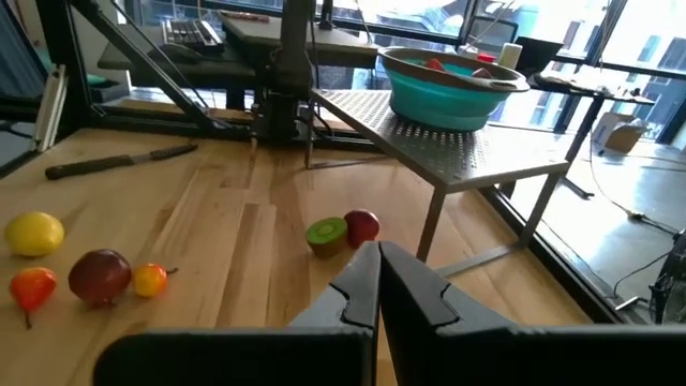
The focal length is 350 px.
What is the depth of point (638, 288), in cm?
183.2
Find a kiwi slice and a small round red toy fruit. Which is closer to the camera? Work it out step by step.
Kiwi slice: at (327, 232), depth ~ 41.1 cm
Small round red toy fruit: at (34, 280), depth ~ 29.7 cm
Comparison: 29.7 < 41.1
Closer: small round red toy fruit
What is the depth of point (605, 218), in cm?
249.5
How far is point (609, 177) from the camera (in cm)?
323.7
